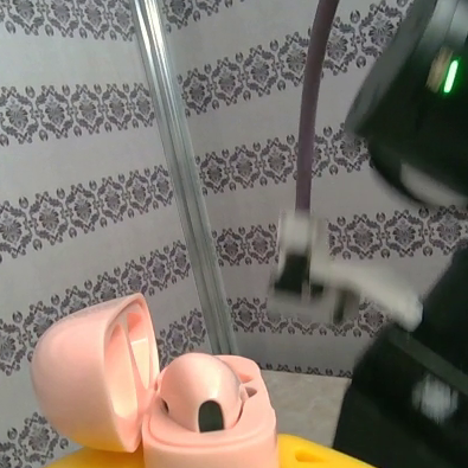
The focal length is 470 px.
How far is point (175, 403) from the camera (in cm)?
7.0
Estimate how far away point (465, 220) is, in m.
0.616
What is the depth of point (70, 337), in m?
0.072
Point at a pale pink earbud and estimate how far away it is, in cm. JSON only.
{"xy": [202, 393], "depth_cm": 6.8}
